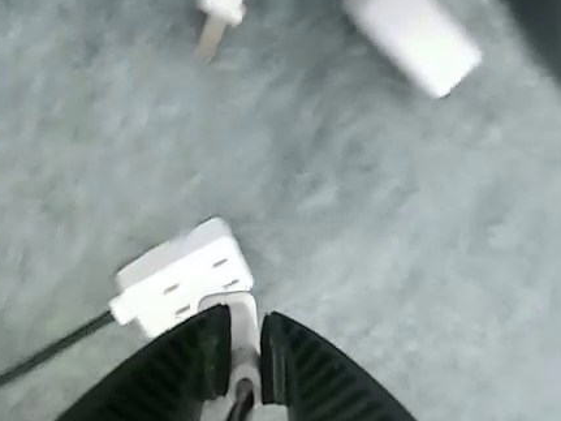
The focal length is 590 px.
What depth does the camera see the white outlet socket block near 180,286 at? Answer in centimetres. 23.2 centimetres
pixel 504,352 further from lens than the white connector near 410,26 Yes
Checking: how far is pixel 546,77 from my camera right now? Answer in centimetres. 26.7 centimetres
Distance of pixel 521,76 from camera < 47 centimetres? Yes
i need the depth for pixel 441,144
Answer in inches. 10.4 inches
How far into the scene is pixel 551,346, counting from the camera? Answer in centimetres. 34.9 centimetres
